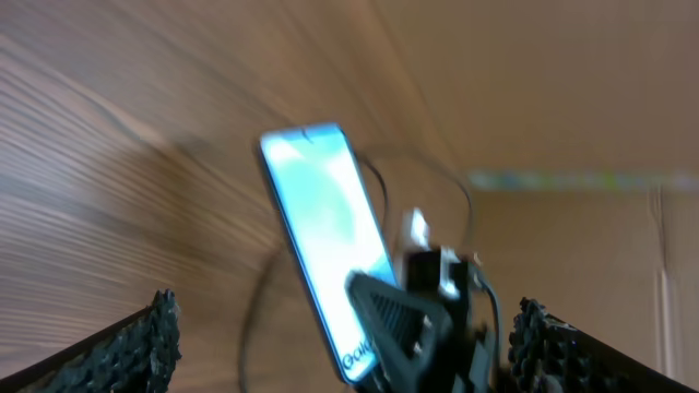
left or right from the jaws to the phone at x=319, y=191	left
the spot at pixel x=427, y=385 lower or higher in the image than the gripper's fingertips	lower
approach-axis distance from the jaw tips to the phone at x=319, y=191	13.6 centimeters
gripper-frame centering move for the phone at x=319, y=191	left 1.9 centimeters, down 2.5 centimeters
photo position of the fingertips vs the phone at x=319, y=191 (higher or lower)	lower
